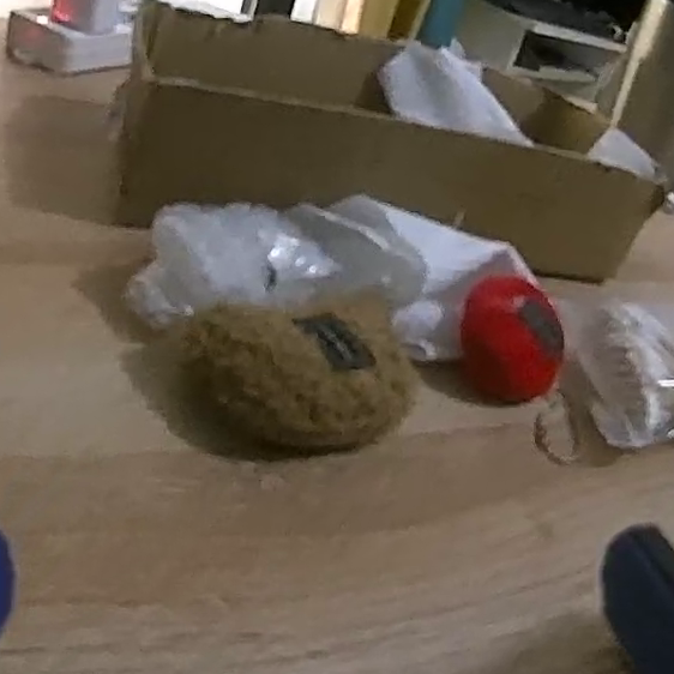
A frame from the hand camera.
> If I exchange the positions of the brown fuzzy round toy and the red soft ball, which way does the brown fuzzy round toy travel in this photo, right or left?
right
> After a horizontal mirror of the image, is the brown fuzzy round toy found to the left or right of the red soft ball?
right
